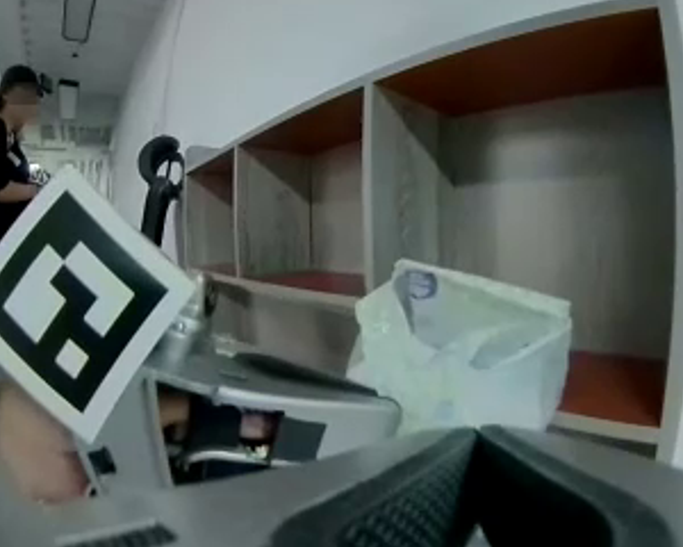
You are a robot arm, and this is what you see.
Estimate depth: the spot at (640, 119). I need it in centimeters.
20.6 cm.
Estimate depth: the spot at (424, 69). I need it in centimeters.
25.6 cm.
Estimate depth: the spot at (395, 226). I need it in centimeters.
32.4 cm.
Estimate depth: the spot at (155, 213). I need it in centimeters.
102.3 cm.
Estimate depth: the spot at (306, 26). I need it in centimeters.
60.4 cm.
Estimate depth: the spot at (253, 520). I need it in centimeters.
6.0 cm.
